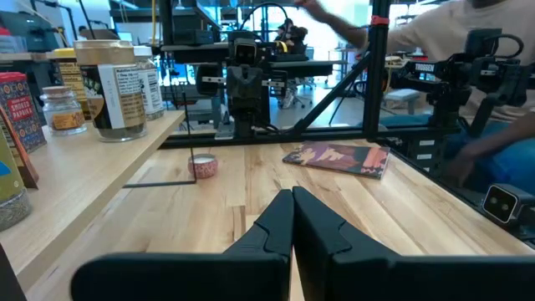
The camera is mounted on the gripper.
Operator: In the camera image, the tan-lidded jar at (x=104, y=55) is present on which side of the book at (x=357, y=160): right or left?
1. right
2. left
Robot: 2. left
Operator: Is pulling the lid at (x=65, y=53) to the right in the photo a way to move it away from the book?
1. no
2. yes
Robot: 1. no
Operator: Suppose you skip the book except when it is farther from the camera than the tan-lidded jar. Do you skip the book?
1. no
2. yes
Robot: 1. no
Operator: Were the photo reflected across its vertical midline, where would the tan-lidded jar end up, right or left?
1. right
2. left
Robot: 1. right
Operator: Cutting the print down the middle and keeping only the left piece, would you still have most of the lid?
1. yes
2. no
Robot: 1. yes
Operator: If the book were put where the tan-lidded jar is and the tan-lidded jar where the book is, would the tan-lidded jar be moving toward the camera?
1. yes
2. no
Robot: 2. no
